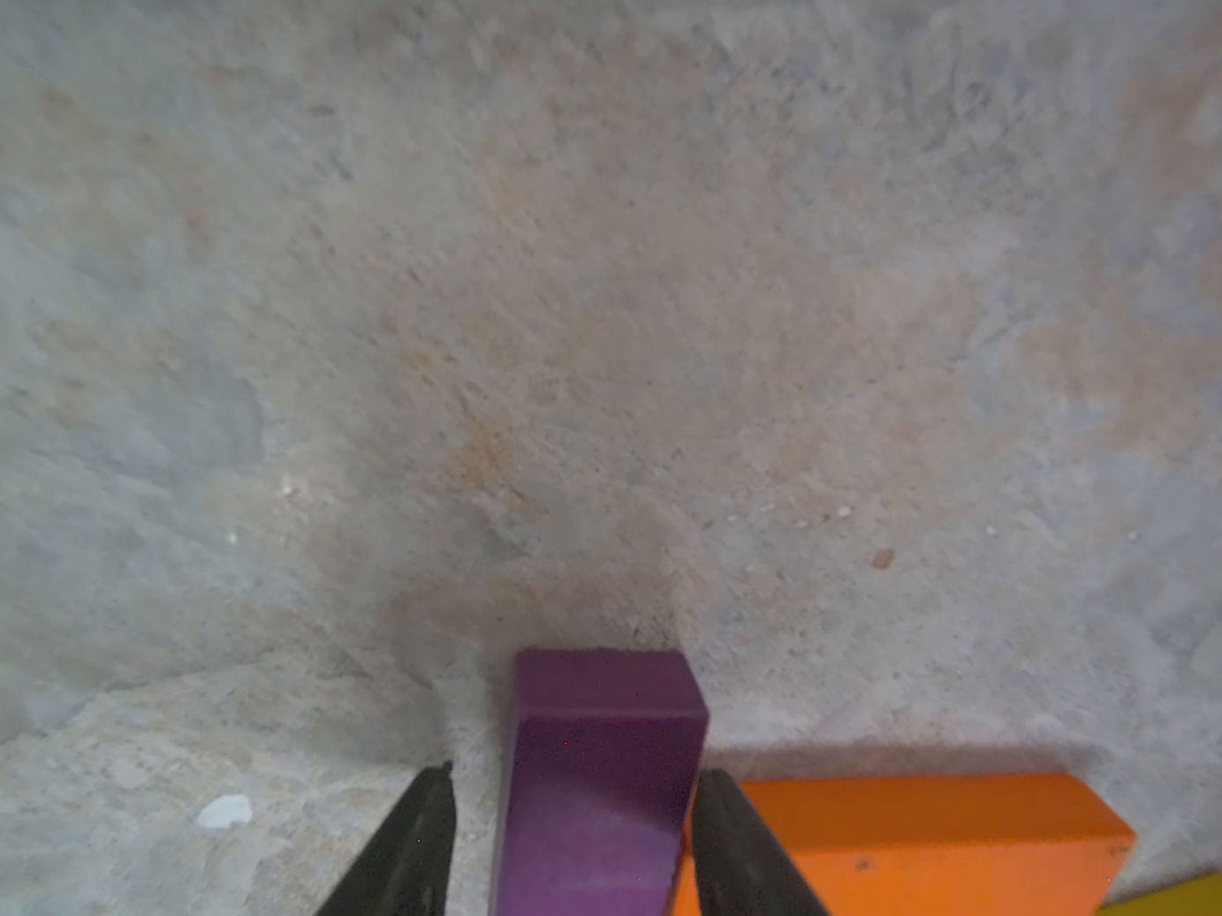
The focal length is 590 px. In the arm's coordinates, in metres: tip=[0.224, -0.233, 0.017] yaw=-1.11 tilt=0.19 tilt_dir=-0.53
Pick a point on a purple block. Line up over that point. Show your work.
Purple block: pixel (595, 814)
Where the gripper would land: (577, 790)
Offset right in the image ≈ 0.002 m
Offset up in the image ≈ 0.006 m, after correcting for the viewing angle (in raw pixels, the point is below the landing spot)
Image right, in the arm's axes = (cos(yaw), sin(yaw)) = (cos(-1.11), sin(-1.11)) = (0.445, -0.896)
Image up, in the arm's axes = (-sin(yaw), cos(yaw)) = (0.896, 0.445)
Move = offset right × image right + offset up × image up = 0.002 × (0.445, -0.896) + 0.006 × (0.896, 0.445) = (0.006, 0.001) m
Target = tip + move = (0.224, -0.233) + (0.006, 0.001) = (0.230, -0.232) m
Length of the move = √(0.006² + 0.001²) = 0.006 m
Already lined up (within 0.02 m)? 0.006 < 0.02, so yes
